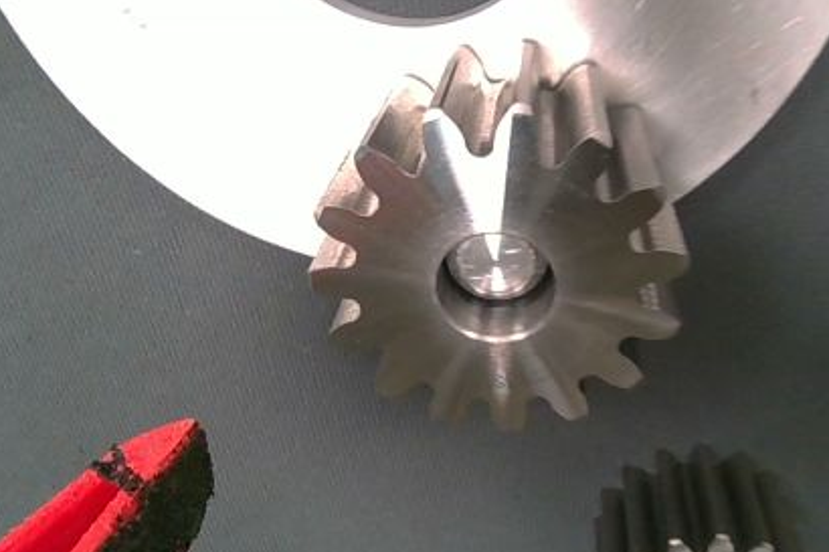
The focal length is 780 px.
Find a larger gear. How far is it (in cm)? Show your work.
Pixel: (502, 247)
Edges: (334, 296), (661, 187)
Span in pixels = √((661 - 334)² + (296 - 187)²) = 345 px
Real span ≈ 4.5 cm
Depth = focal length × real span / span in pixels = 780 × 4.5 / 345 = 10.2 cm
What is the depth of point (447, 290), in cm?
10.8
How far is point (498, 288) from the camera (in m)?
0.111
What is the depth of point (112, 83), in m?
0.124
